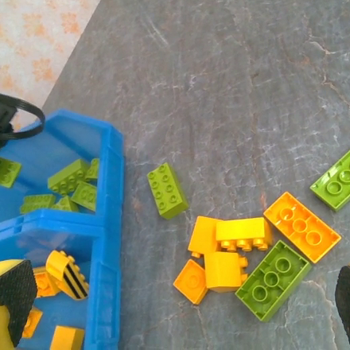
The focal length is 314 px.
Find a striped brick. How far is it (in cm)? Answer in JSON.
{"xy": [67, 274], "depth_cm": 34.4}
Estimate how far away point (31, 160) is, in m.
0.46
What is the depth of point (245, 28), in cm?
48.1
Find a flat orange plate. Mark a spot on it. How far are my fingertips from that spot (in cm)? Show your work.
Where the fingertips would meet: pixel (186, 275), depth ≈ 9.4 cm
Flat orange plate: pixel (301, 227), depth ≈ 28.4 cm
Forward = object depth - fingertip depth = 28.4 - 9.4 = 19.0 cm
Right of the fingertips ≈ 10.8 cm
Down from the fingertips ≈ 2.7 cm
Distance = sqrt(forward^2 + right^2 + down^2) = sqrt(19.0^2 + 10.8^2 + 2.7^2) = 22.0 cm
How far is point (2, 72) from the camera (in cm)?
61.0
